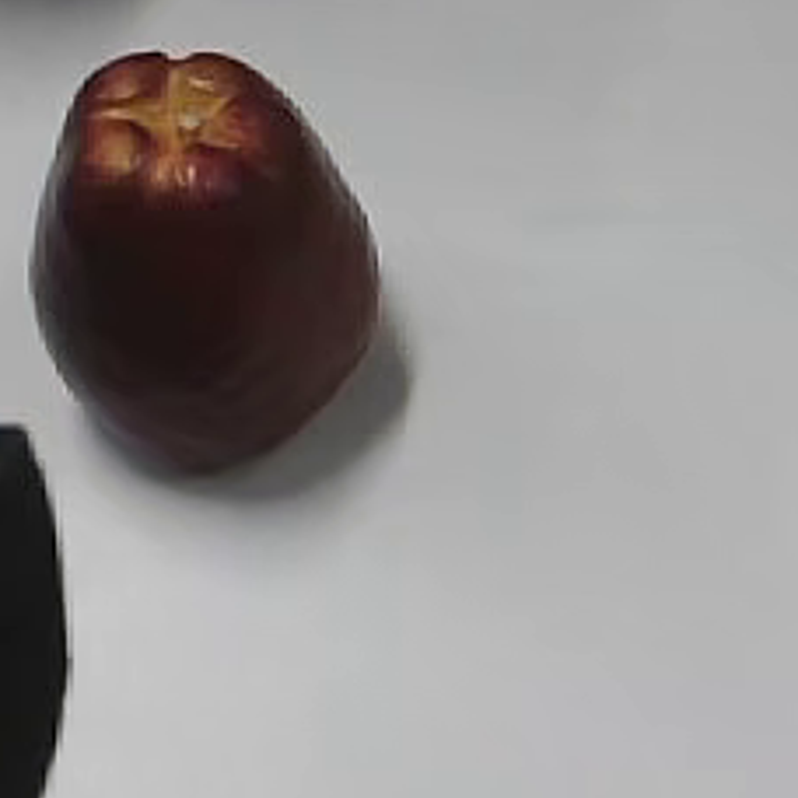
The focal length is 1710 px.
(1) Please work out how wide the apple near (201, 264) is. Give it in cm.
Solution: I'd put it at 6.8 centimetres.
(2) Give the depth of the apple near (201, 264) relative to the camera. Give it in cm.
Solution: 32.6 centimetres.
